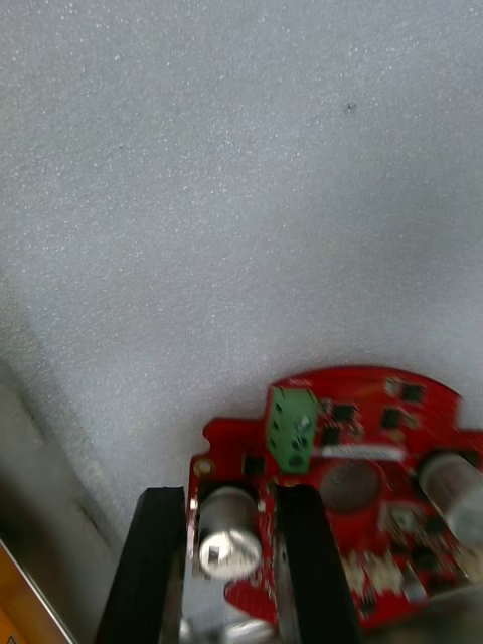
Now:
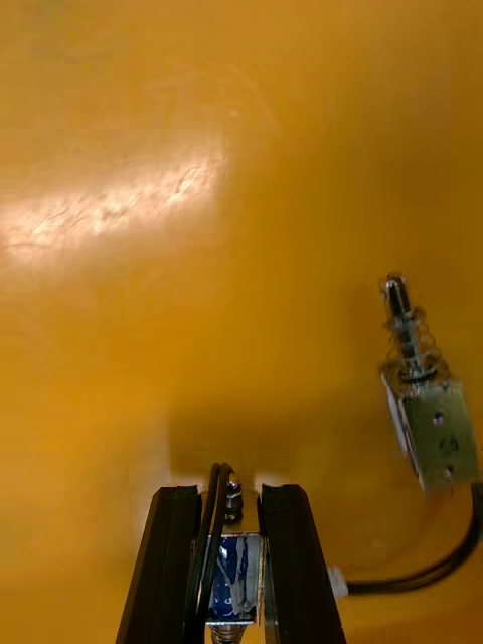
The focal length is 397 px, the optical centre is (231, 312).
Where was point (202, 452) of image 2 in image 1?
out of view
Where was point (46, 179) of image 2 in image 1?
out of view
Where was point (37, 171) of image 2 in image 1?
out of view
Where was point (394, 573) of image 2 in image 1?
out of view
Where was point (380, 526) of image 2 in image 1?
out of view
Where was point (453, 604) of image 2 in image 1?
out of view
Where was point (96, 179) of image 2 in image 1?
out of view
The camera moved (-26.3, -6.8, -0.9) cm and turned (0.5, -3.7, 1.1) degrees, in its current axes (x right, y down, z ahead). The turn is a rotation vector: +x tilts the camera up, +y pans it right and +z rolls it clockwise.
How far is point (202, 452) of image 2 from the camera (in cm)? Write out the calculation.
In image 1: out of view, so can't triangulate
Depth ~ 11.0 cm
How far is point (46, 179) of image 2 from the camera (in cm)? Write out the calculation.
In image 1: out of view, so can't triangulate
Depth ~ 9.0 cm
